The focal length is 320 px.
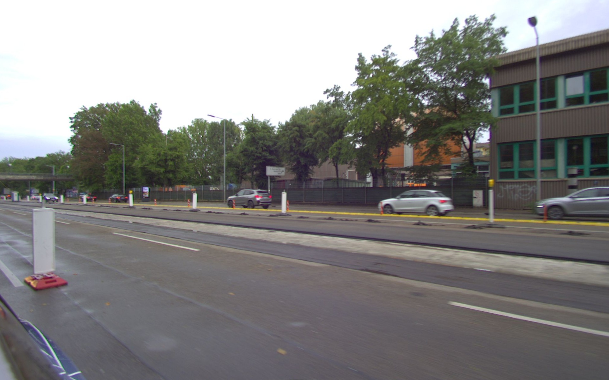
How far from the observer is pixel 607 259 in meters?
5.78

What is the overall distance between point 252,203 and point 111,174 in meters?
51.3

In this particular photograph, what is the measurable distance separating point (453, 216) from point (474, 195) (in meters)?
10.0

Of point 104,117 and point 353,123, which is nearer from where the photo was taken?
point 353,123

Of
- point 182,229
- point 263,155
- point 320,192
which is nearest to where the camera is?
point 182,229

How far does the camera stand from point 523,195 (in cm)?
2107

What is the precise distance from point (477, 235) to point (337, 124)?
71.9 ft

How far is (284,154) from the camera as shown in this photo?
130ft

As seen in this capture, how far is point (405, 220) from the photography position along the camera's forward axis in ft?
39.5

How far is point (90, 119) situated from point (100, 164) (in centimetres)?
1133

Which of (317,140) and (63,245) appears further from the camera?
(317,140)

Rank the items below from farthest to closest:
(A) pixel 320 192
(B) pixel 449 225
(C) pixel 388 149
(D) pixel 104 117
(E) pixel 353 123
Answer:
(D) pixel 104 117
(A) pixel 320 192
(C) pixel 388 149
(E) pixel 353 123
(B) pixel 449 225

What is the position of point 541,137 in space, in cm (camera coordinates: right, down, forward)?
(1574, -328, 2061)

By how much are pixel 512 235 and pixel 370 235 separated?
3.52 m

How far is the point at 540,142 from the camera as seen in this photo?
59.8 ft

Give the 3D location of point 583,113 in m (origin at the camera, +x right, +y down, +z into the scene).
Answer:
(17.21, -4.45, 19.17)

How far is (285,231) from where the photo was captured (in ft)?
34.3

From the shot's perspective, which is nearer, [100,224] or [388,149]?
[100,224]

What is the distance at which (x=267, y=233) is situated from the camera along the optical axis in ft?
33.0

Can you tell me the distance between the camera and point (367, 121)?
23.0m

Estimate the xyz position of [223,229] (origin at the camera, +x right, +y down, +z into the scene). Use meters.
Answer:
(-2.79, 1.44, 11.60)

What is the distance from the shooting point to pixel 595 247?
21.1 ft

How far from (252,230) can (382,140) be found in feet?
62.1
